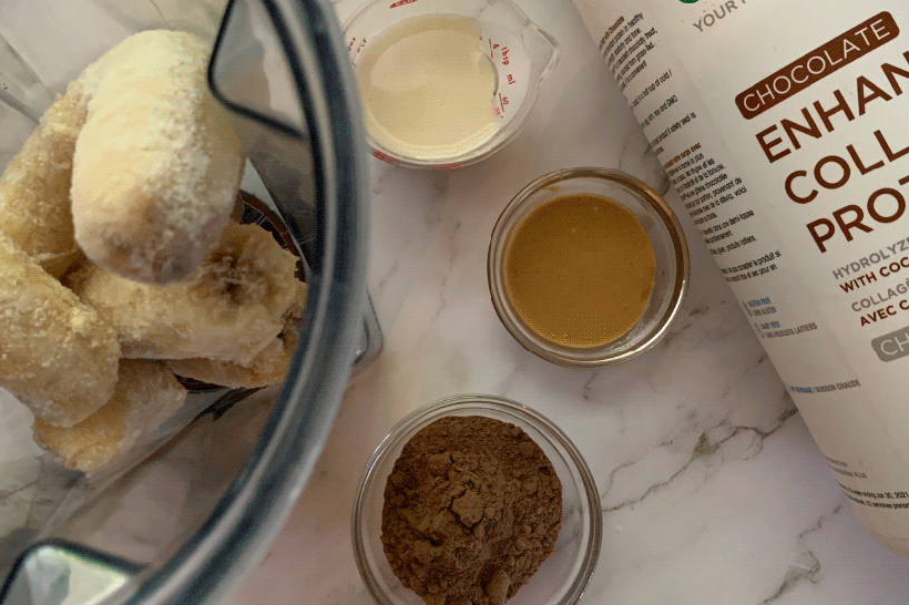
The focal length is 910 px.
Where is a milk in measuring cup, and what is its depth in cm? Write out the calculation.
Location: (446, 71)
Endpoints: (359, 91), (554, 40)
Size in the image = √((554 - 359)² + (91 - 40)²) = 202 px
Actual size ≈ 6.1 cm
Distance from the camera = focal length · actual size / size in the image = 910 · 6.1 / 202 = 27.5 cm
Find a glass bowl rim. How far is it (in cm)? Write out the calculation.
Location: (594, 351)
Endpoints: (497, 310), (681, 227)
Size in the image = √((681 - 497)² + (310 - 227)²) = 202 px
Actual size ≈ 6.1 cm
Distance from the camera = focal length · actual size / size in the image = 910 · 6.1 / 202 = 27.5 cm
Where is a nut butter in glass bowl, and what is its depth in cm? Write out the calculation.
Location: (596, 289)
Endpoints: (520, 342), (656, 196)
Size in the image = √((656 - 520)² + (342 - 196)²) = 200 px
Actual size ≈ 6.1 cm
Distance from the camera = focal length · actual size / size in the image = 910 · 6.1 / 200 = 27.8 cm
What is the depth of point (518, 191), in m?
0.28
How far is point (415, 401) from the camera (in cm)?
27.9
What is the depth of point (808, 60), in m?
0.20
